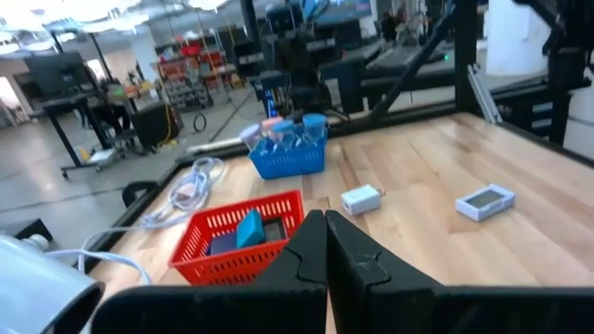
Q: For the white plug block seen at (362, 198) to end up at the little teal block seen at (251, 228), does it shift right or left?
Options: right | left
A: left
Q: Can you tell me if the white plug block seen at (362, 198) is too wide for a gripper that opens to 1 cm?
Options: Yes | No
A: Yes
